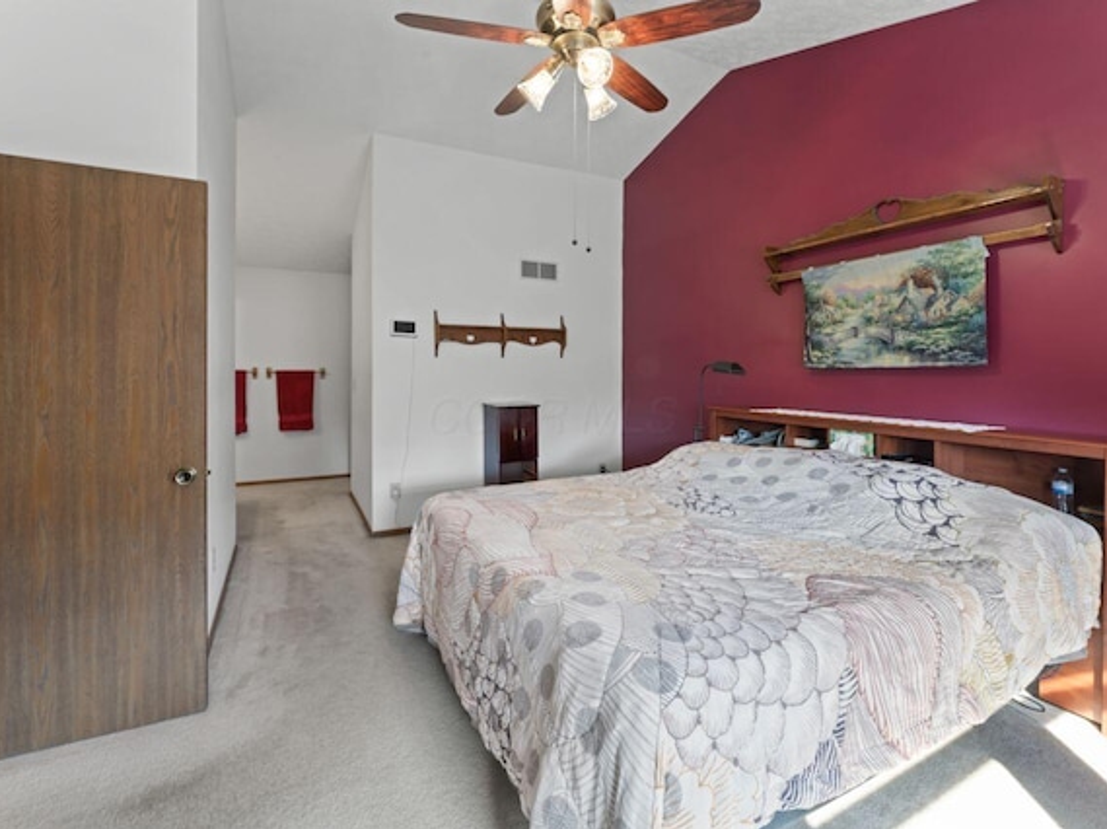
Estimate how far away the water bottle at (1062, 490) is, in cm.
198.9
